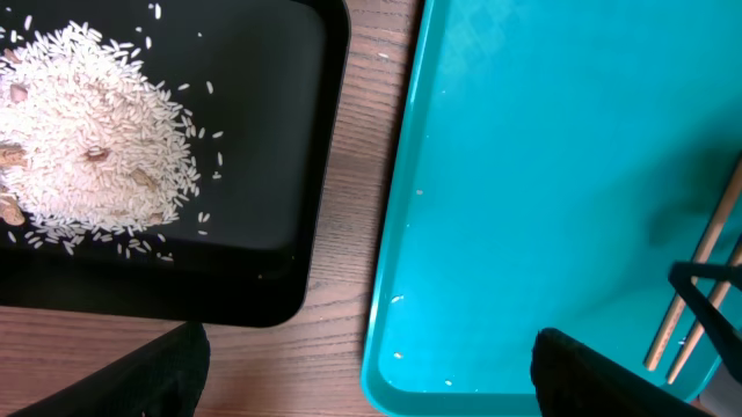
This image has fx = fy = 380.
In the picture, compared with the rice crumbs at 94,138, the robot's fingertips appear lower.
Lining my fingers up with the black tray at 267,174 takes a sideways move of 2.4 inches to the left.
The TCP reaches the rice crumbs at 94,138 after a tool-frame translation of 5.7 inches to the left, 0.8 inches up and 4.8 inches forward.
